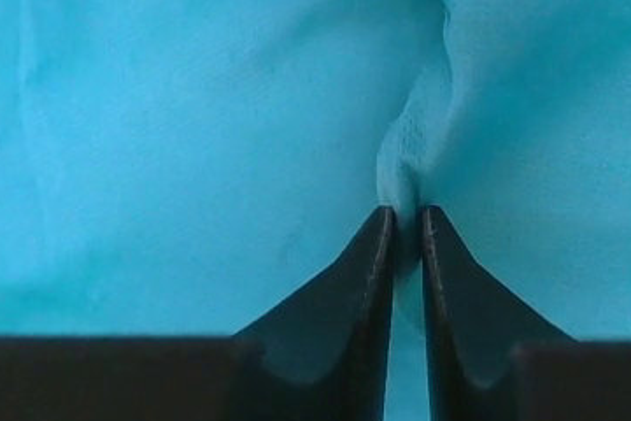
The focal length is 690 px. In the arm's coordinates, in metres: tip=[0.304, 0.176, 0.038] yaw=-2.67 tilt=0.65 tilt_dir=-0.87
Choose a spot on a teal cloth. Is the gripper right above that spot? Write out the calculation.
Teal cloth: at (412, 165)
Going straight down, the gripper lands at: (416, 201)
Offset right in the image ≈ -0.001 m
Offset up in the image ≈ 0.007 m
Image right, in the arm's axes = (cos(yaw), sin(yaw)) = (cos(-2.67), sin(-2.67)) = (-0.891, -0.454)
Image up, in the arm's axes = (-sin(yaw), cos(yaw)) = (0.454, -0.891)
Move = offset right · image right + offset up · image up = -0.001 · (-0.891, -0.454) + 0.007 · (0.454, -0.891) = (0.004, -0.006) m
Goal = tip + move = (0.304, 0.176) + (0.004, -0.006) = (0.308, 0.170) m
Distance to move = √(0.004² + (-0.006)²) = 0.007 m
Lined up (within 0.02 m)? 0.007 < 0.02, so yes
